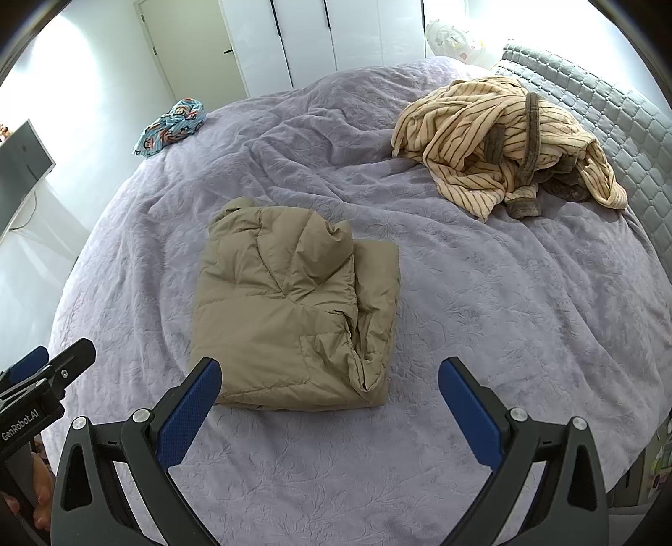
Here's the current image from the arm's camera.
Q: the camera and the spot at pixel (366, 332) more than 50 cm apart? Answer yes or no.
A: No.
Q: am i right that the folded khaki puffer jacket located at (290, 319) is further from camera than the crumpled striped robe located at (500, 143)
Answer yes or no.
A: No.
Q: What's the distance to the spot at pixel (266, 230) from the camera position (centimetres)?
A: 39.4 cm.
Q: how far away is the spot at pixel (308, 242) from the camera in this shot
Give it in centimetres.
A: 35.8 cm.
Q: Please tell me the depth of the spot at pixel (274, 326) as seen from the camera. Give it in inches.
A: 12.6 in.
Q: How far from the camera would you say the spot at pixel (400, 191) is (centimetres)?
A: 55.0 cm.
